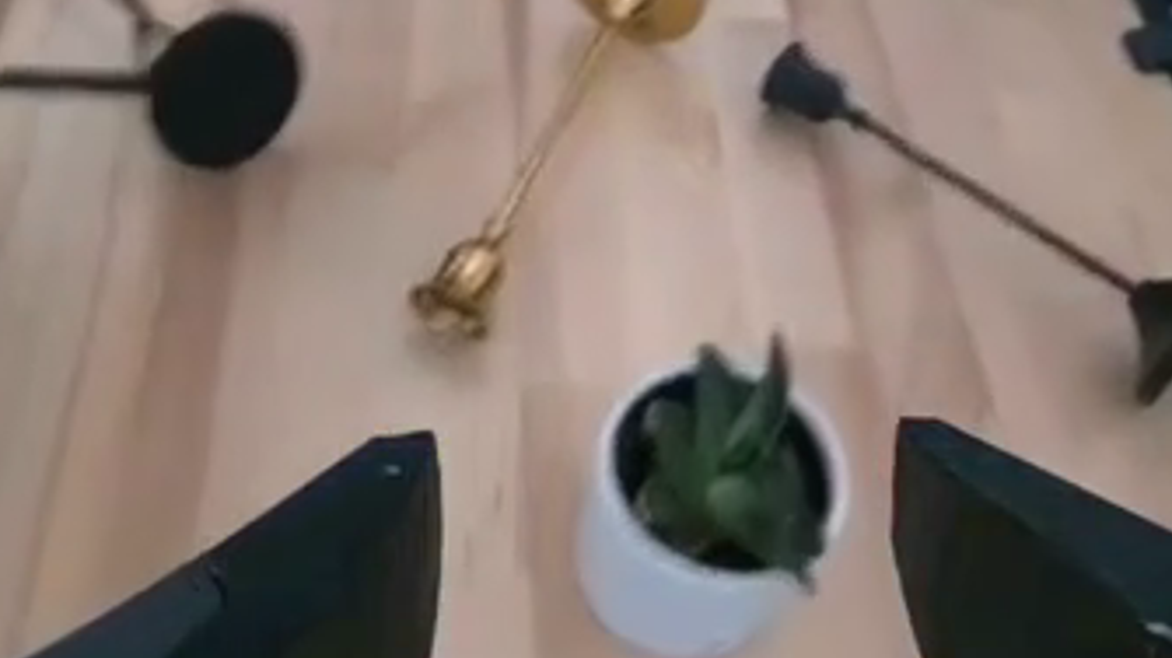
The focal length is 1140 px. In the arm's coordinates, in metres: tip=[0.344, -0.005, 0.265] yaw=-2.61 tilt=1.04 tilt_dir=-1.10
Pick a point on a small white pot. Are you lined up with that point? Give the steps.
Small white pot: pixel (683, 607)
Spot straight below the gripper: below the image
Error right in the image ≈ 0.042 m
Error up in the image ≈ 0.083 m
Image right, in the arm's axes = (cos(yaw), sin(yaw)) = (cos(-2.61), sin(-2.61)) = (-0.862, -0.507)
Image up, in the arm's axes = (-sin(yaw), cos(yaw)) = (0.507, -0.862)
Move = error right × image right + error up × image up = 0.042 × (-0.862, -0.507) + 0.083 × (0.507, -0.862) = (0.006, -0.093) m
Target = tip + move = (0.344, -0.005) + (0.006, -0.093) = (0.350, -0.098) m
Distance to move = √(0.006² + (-0.093)²) = 0.093 m
Lined up (within 0.02 m)? 0.093 ≥ 0.02, so no
